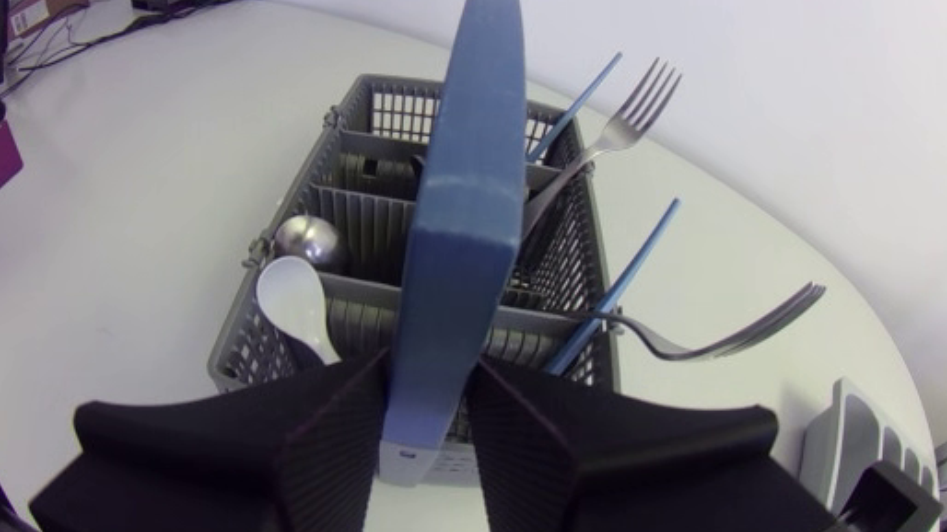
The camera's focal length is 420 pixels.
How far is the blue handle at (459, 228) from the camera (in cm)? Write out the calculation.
Real size ≈ 1.7 cm
Edge pixels: (411, 218), (521, 242)
Size in the image = √((521 - 411)² + (242 - 218)²) = 113 px
Depth = focal length · real size / size in the image = 420 · 1.7 / 113 = 6.3 cm
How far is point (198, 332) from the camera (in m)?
0.256
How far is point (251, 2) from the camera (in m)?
0.683
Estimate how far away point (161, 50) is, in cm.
53.7
